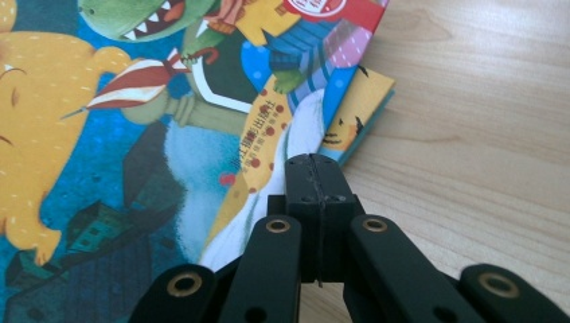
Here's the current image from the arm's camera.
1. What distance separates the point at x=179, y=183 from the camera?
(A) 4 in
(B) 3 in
(A) 4 in
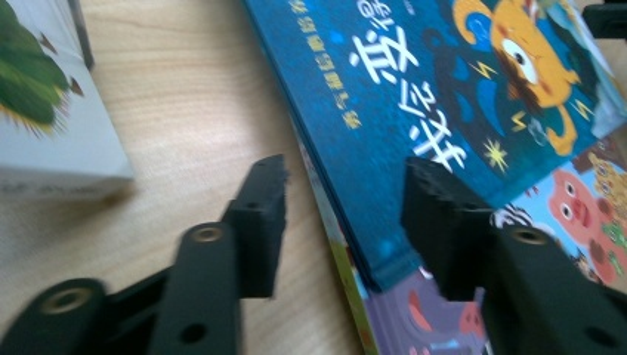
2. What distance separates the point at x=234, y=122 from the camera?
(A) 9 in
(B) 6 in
(B) 6 in
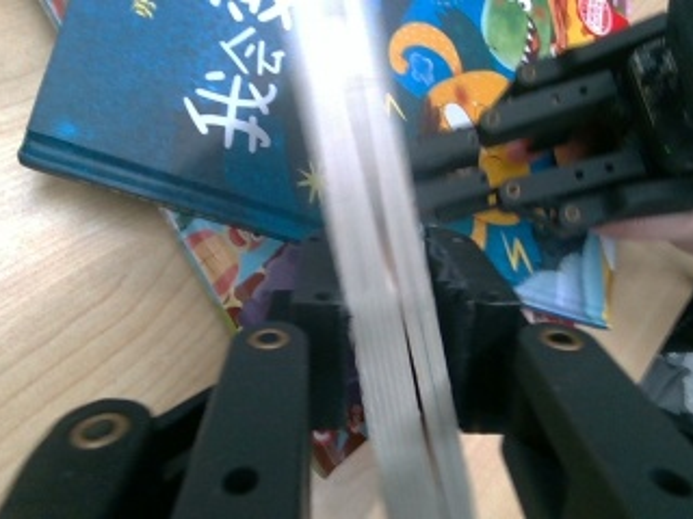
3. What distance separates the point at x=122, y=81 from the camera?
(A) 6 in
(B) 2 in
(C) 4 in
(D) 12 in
(A) 6 in
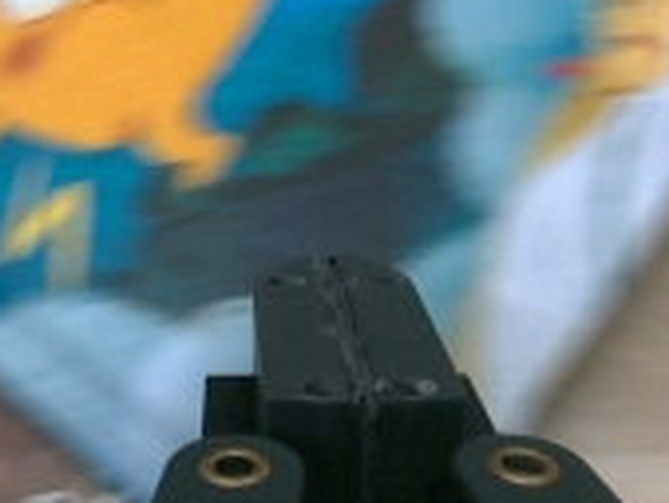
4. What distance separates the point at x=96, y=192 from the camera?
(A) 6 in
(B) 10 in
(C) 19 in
(A) 6 in
